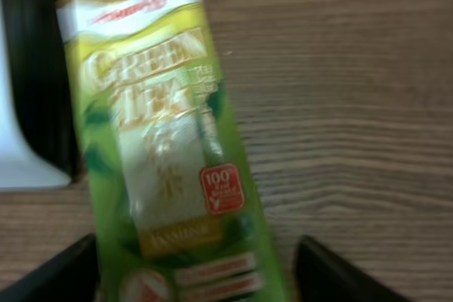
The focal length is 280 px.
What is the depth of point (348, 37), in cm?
14.6
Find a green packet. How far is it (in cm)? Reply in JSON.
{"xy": [185, 246], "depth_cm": 8.4}
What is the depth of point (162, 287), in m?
0.083
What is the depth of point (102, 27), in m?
0.105
